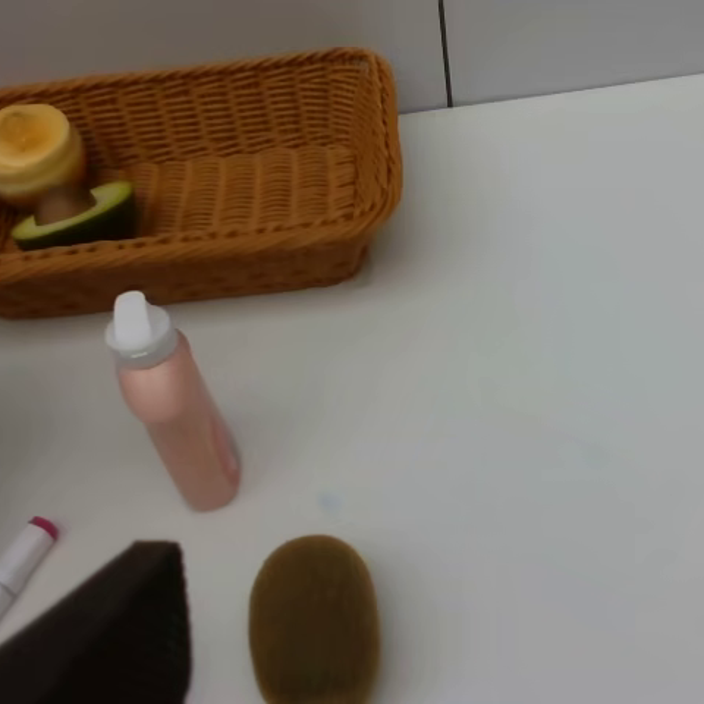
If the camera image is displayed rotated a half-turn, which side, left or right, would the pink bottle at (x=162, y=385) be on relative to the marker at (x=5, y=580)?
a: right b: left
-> b
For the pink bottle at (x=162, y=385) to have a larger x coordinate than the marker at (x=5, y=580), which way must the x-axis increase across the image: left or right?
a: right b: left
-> a
